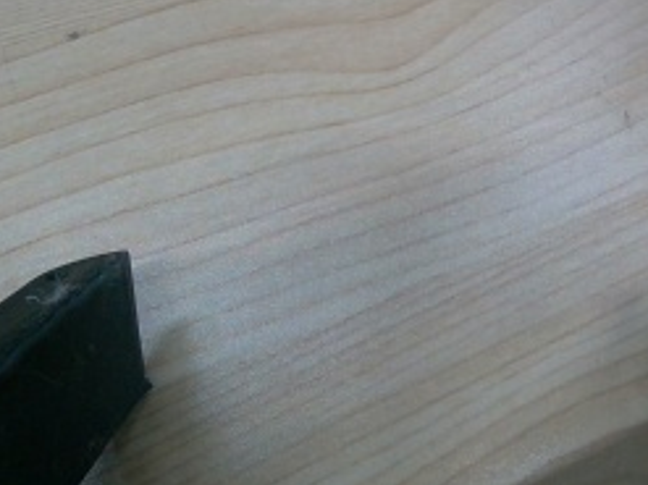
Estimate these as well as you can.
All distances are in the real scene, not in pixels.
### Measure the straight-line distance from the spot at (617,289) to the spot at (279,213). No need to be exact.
~6 cm

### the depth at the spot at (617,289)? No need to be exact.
It's about 10 cm away.

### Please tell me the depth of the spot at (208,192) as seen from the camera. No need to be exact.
Approximately 11 cm.

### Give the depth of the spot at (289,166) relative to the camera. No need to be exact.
The spot at (289,166) sits about 12 cm away.

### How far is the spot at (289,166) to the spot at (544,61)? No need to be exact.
Estimated: 6 cm.

